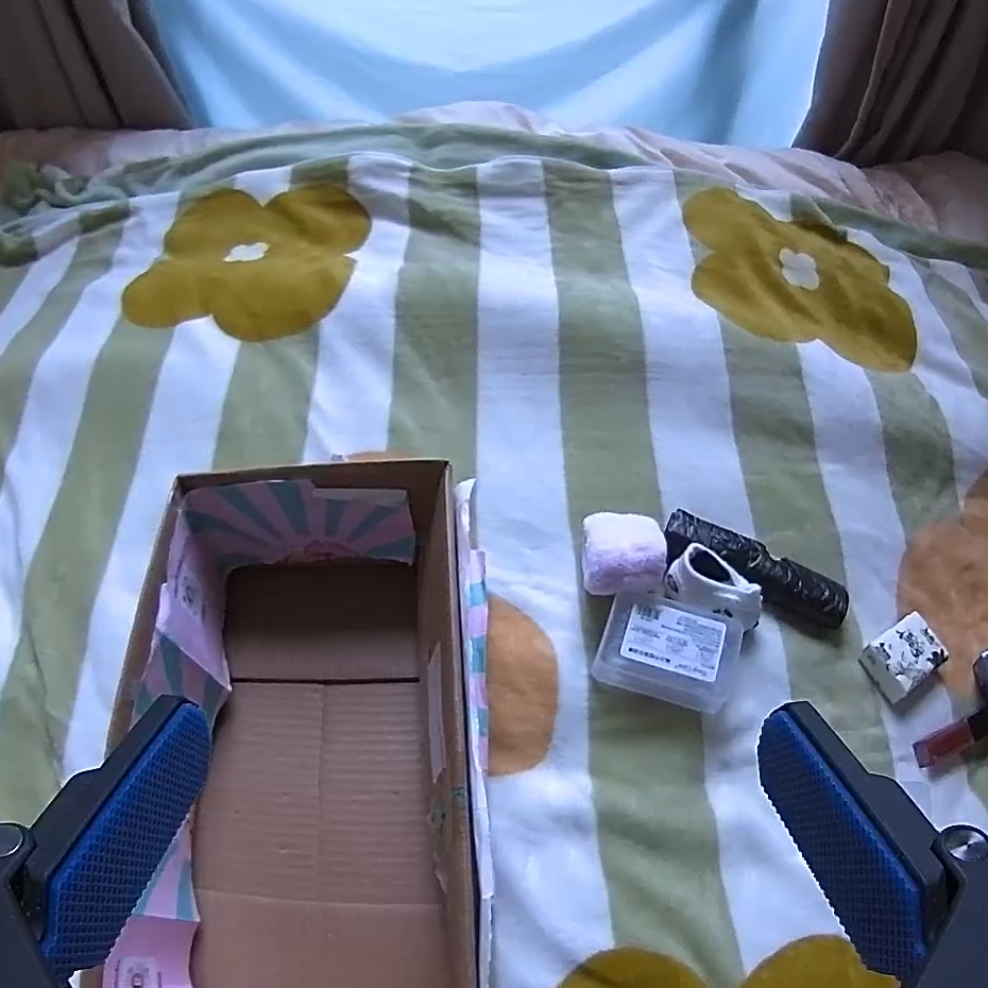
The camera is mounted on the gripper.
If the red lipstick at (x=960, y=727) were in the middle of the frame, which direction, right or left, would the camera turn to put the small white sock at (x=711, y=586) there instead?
Left
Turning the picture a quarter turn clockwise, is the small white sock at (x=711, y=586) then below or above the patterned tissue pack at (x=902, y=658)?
Above
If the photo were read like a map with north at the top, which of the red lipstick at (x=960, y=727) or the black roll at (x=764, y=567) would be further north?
The black roll
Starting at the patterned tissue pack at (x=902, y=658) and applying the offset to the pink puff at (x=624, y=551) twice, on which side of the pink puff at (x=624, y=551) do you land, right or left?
Left
